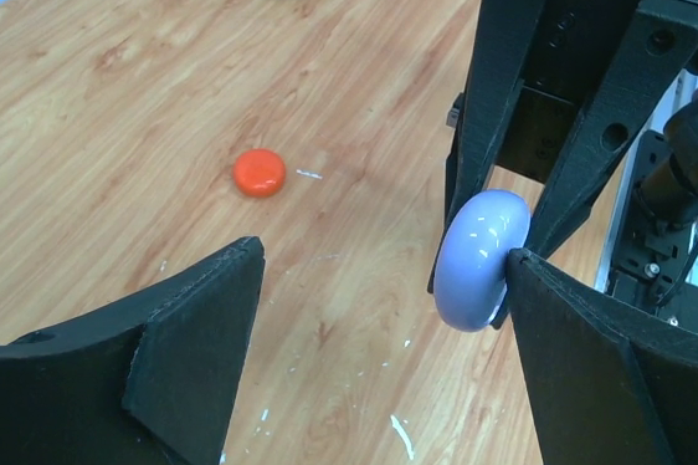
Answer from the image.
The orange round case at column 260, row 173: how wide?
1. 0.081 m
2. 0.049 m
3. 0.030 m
2
